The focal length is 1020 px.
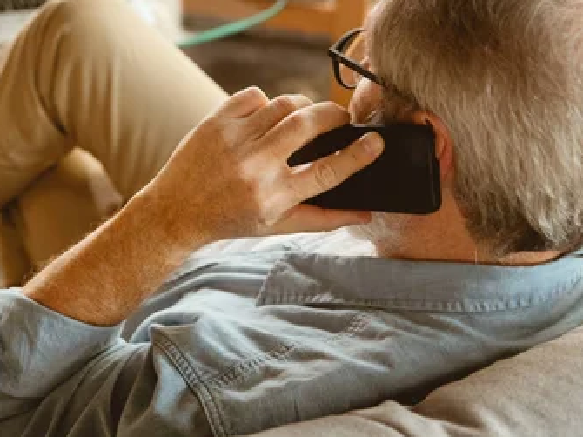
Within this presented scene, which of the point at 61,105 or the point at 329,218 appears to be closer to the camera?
the point at 329,218

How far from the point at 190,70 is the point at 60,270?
1.85 feet

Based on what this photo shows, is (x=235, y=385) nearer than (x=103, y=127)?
Yes

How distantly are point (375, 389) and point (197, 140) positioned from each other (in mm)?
274

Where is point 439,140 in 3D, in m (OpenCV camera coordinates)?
(0.13, -0.07, 0.90)

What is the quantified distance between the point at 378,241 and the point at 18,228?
0.78 metres

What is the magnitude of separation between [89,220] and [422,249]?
0.65m

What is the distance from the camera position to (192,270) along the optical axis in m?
1.19

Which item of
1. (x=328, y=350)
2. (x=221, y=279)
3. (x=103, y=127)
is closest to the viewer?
(x=328, y=350)

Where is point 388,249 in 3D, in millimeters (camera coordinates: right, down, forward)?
(94, 30, 1002)

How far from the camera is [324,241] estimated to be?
4.02ft

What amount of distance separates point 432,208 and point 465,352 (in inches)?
5.2

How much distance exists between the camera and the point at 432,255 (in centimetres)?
98

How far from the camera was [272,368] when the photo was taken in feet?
2.94

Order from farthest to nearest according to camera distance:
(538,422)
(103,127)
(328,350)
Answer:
(103,127)
(328,350)
(538,422)

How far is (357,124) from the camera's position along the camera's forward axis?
949mm

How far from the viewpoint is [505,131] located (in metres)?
0.85

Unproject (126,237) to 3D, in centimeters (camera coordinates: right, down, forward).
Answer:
(-16, 2, 96)

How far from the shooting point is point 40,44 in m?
1.46

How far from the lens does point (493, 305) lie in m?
0.94

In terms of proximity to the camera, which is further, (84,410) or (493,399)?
(84,410)

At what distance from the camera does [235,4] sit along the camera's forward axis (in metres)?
2.09
